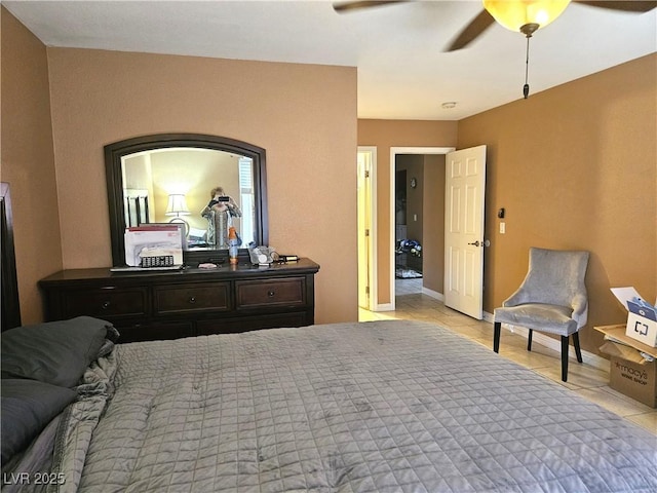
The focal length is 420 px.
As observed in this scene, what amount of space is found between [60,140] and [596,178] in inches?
160

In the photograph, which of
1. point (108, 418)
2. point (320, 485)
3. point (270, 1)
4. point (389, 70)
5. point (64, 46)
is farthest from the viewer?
point (389, 70)

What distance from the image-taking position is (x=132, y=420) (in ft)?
4.10

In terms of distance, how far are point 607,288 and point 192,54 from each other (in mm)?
3666

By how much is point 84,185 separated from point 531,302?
12.3ft

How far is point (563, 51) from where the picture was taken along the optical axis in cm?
293

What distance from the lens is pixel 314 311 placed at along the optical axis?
10.5 ft

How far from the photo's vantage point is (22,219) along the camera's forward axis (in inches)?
90.8

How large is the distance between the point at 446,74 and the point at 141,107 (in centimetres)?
239

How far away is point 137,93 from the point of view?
2906mm

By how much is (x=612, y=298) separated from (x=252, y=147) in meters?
3.08

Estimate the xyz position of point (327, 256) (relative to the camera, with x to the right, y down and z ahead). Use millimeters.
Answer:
(-4, 78, 3344)

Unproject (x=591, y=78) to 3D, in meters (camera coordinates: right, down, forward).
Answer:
(2.18, -1.39, 3.45)

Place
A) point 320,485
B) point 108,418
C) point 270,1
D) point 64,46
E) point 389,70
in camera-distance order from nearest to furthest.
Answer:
point 320,485 < point 108,418 < point 270,1 < point 64,46 < point 389,70

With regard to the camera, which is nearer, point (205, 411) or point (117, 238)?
point (205, 411)

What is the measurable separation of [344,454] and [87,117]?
2.82 metres

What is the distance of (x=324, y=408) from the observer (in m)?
1.30

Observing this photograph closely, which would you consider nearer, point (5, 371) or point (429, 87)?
point (5, 371)

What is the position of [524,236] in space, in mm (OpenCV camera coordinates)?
(2012, -100, 4281)

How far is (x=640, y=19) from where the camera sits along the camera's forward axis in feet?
7.93

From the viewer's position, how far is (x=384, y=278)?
541 centimetres

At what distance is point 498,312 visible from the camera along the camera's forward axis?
361cm

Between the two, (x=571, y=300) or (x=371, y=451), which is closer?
(x=371, y=451)
